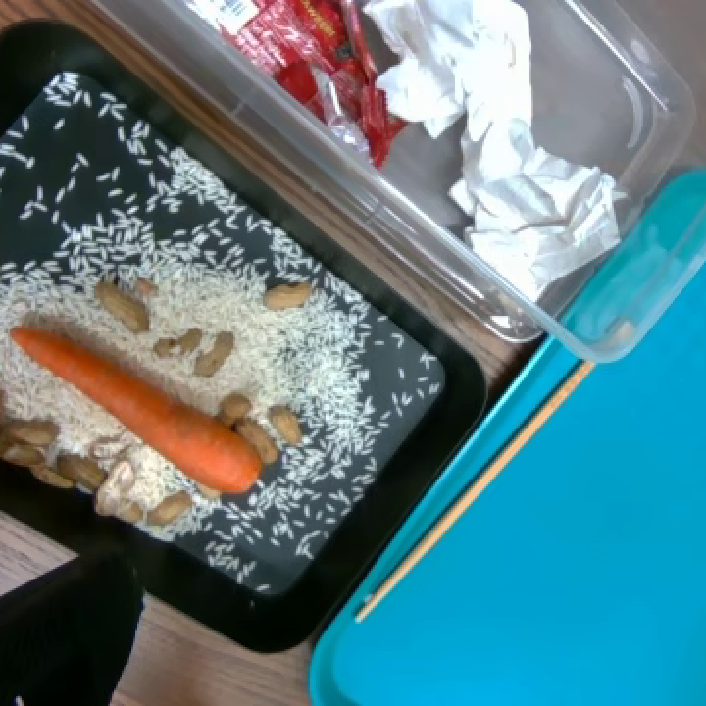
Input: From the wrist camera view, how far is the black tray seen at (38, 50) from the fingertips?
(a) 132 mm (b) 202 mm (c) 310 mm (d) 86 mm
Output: (c) 310 mm
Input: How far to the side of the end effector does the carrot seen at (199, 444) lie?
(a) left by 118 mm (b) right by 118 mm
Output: (a) left by 118 mm
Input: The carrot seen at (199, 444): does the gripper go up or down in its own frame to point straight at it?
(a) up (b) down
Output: (b) down
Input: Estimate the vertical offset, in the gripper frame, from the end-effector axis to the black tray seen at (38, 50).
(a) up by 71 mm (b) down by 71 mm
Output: (a) up by 71 mm
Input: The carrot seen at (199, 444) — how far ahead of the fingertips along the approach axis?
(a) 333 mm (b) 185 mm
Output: (b) 185 mm
